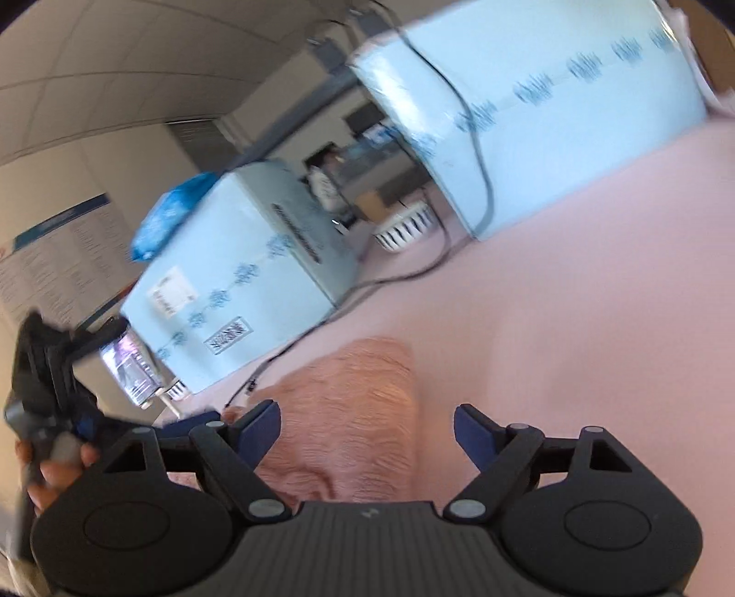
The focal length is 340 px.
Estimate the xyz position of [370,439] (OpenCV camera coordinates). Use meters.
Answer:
(0.001, 0.063, 0.185)

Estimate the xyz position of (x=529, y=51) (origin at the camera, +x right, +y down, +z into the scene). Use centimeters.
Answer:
(18.9, -32.6, 27.6)

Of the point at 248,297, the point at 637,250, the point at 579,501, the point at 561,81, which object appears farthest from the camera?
the point at 248,297

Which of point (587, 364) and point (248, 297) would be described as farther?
point (248, 297)

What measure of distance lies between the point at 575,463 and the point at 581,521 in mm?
21

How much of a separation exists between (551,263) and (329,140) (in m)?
3.73

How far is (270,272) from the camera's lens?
523 mm

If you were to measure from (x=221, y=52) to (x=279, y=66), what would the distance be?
1257 millimetres

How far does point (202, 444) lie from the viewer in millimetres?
76

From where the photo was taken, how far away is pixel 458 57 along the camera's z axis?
298 mm

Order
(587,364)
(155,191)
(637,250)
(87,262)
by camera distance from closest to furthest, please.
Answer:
1. (587,364)
2. (637,250)
3. (87,262)
4. (155,191)

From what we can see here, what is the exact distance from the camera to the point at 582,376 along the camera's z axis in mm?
175

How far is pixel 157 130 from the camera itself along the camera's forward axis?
245.5cm

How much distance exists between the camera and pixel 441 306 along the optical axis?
351mm

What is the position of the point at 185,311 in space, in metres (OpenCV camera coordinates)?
(-0.361, -0.031, 0.607)

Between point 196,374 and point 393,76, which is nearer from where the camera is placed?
point 393,76

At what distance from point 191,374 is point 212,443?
2.414 feet

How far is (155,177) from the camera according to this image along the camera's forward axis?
2.31m

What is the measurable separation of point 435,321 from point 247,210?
32.6cm

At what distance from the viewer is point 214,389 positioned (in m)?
0.66

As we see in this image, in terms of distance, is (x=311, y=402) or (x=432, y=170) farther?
(x=432, y=170)

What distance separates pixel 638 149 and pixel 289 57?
168.51 inches

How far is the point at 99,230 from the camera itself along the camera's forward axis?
171.0 centimetres
